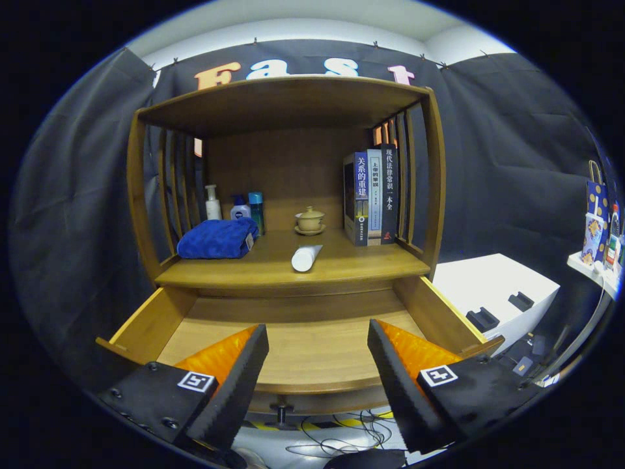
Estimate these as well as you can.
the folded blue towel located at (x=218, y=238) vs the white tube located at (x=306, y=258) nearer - the white tube
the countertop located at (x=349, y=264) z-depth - 0.40 meters
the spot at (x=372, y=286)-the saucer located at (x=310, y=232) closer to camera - the spot at (x=372, y=286)
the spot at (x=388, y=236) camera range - 0.51 meters
